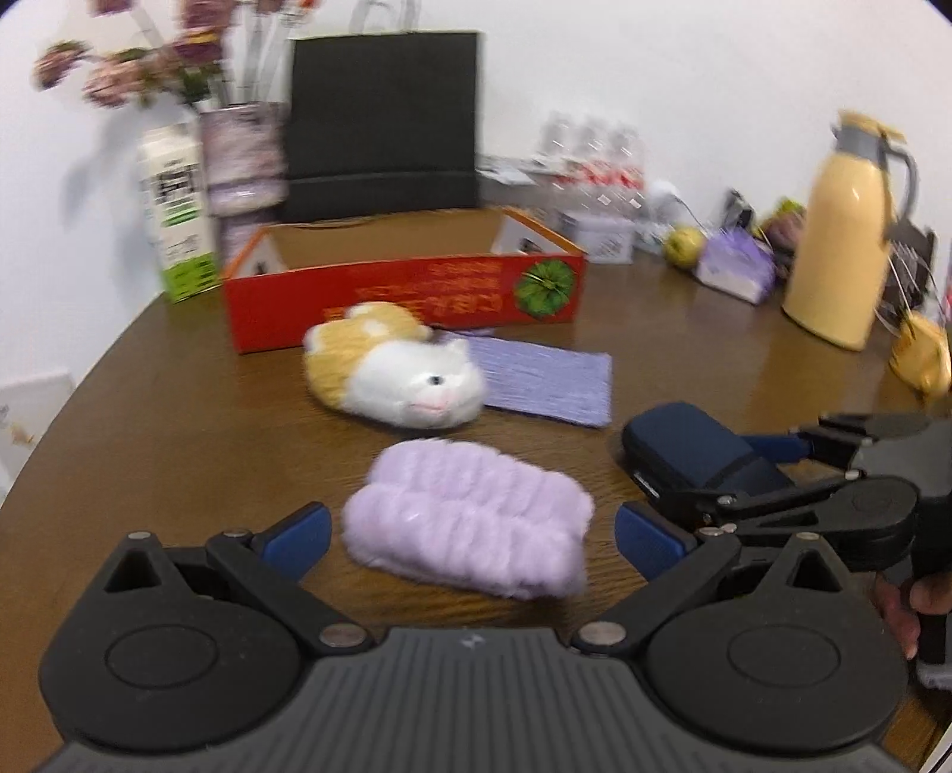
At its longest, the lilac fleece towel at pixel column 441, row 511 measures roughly 3.7 in.
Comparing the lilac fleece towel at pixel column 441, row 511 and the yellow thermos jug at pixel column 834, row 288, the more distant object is the yellow thermos jug.
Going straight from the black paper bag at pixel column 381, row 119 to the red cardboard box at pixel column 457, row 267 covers 11.1 in.
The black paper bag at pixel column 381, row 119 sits 18.4 in from the camera.
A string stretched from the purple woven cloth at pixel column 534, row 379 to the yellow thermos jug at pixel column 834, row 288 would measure 17.1 in.
